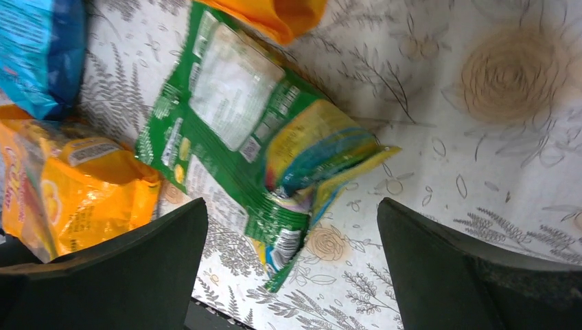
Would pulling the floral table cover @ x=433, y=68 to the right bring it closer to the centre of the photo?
no
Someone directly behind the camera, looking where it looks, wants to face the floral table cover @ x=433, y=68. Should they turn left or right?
right
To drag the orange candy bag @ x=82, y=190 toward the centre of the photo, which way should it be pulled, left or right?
right
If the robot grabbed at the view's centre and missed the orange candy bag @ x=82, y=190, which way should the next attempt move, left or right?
left
